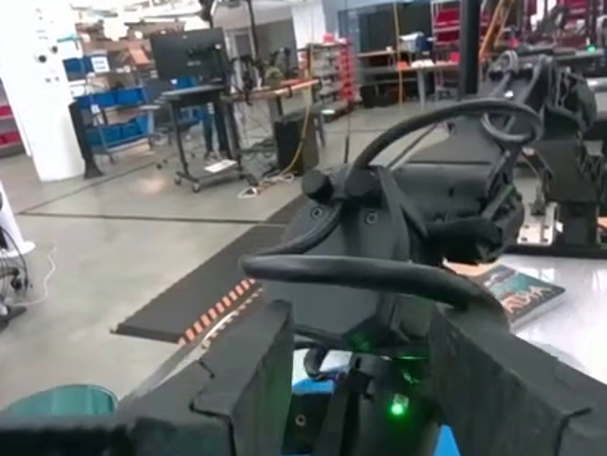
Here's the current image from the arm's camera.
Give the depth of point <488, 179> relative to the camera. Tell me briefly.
The distance between the lens and point <488, 179> is 0.7 feet.
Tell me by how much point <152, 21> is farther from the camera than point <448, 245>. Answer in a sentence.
From the viewpoint, point <152, 21> is farther than point <448, 245> by approximately 17.3 feet.
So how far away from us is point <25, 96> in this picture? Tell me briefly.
The depth at point <25, 96> is 16.8 feet.
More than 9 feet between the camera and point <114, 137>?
Yes
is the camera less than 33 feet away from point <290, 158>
Yes
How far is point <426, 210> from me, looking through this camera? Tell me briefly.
The camera is separated from point <426, 210> by 0.7 feet.
